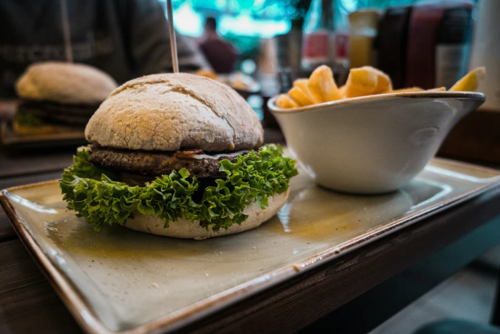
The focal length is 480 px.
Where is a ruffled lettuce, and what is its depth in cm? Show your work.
Position in the image: (176, 191)
Endpoints: (63, 199), (287, 183)
Size in pixels = √((287 - 63)² + (199 - 183)²) = 225 px
True size ≈ 12.9 cm
Depth = focal length · true size / size in pixels = 480 · 12.9 / 225 = 27.5 cm
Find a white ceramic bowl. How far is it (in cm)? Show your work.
Position in the image: (371, 137)
Endpoints: (290, 151), (484, 99)
Size in pixels = √((484 - 290)² + (151 - 99)²) = 201 px
True size ≈ 14.5 cm
Depth = focal length · true size / size in pixels = 480 · 14.5 / 201 = 34.6 cm
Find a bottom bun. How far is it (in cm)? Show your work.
Position in the image: (202, 231)
Endpoints: (125, 226), (286, 201)
Size in pixels = √((286 - 125)² + (226 - 201)²) = 163 px
True size ≈ 9.4 cm
Depth = focal length · true size / size in pixels = 480 · 9.4 / 163 = 27.7 cm
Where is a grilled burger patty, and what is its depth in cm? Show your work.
Position in the image: (158, 162)
Endpoints: (90, 158), (247, 151)
Size in pixels = √((247 - 90)² + (158 - 151)²) = 157 px
True size ≈ 9.2 cm
Depth = focal length · true size / size in pixels = 480 · 9.2 / 157 = 28.1 cm
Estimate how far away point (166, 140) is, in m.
0.278
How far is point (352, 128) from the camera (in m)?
0.344
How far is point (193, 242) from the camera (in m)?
0.282
